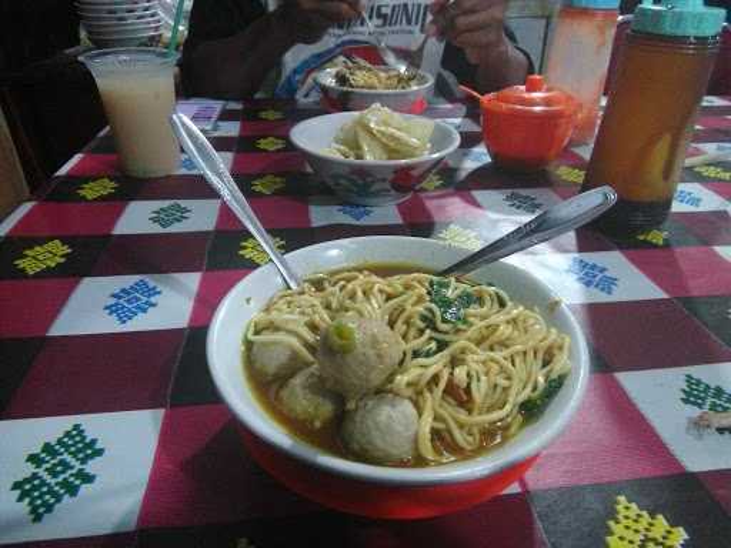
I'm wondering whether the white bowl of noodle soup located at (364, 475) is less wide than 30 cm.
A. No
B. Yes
B
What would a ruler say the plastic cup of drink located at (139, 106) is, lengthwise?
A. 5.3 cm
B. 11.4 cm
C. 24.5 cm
B
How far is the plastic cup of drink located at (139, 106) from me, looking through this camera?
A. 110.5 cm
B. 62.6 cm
B
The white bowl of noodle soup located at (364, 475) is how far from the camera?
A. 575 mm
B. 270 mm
B
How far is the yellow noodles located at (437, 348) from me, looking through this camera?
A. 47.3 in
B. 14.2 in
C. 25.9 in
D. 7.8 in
B
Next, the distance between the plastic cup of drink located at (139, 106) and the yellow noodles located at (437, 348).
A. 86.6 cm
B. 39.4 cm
B
